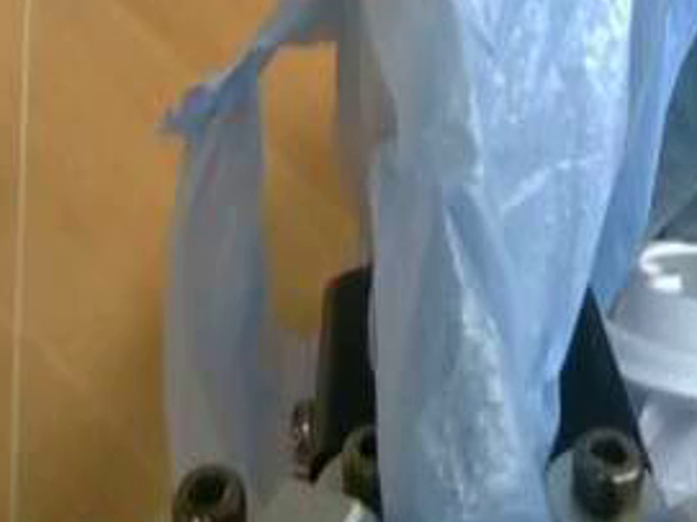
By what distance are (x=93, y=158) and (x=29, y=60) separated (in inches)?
2.55

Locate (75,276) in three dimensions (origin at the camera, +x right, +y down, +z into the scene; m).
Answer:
(-0.147, 0.006, 0.453)

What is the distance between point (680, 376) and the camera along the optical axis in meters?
0.210

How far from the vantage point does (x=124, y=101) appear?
492 mm

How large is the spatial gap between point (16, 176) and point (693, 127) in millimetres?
376

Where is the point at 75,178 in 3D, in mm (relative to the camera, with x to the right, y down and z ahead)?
(-153, -35, 473)

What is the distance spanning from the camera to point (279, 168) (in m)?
0.475

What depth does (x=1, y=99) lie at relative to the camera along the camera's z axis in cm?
48.7

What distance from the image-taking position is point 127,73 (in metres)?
0.499

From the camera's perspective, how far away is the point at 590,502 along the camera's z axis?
9.1cm

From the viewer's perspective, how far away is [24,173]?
1.548ft

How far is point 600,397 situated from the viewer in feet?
0.329

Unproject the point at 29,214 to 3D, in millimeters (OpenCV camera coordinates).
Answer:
(-175, -19, 464)

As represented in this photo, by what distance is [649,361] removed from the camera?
0.213 meters
